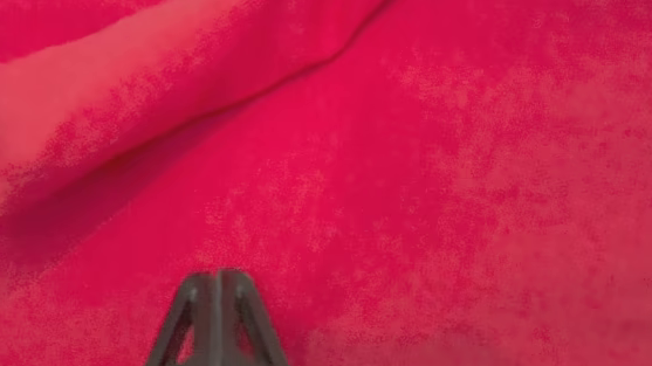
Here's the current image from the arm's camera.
dist the red cloth at pixel (440, 173) to pixel (342, 111), in centimetres?
2.4
Estimate how far from the lens the red cloth at pixel (440, 173) is. (in centimetres)
12.9
Can you tell how far pixel (617, 111) is from the camera, in centimetres?
13.0
From where this photo was taken, how far away is pixel (334, 335), in centimetres?
12.1
In this picture, how far from the camera is pixel (363, 283), in centimetres?
12.4
Give an estimate of the distance between pixel (450, 298) and pixel (617, 111). (in centimetres)
4.9
At what distance from the camera does pixel (357, 67) appear, in centimetres?
13.0
How far does pixel (334, 266) lie from the point of view of this shot, in centimetres?
12.4
